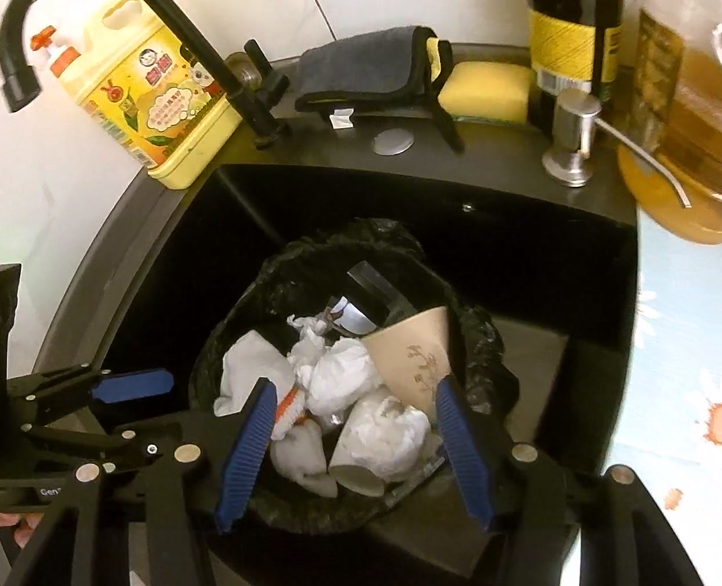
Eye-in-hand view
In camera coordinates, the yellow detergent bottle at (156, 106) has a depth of 28 centimeters.
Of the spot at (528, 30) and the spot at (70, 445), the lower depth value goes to the spot at (70, 445).
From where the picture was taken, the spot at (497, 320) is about 36 centimeters away.
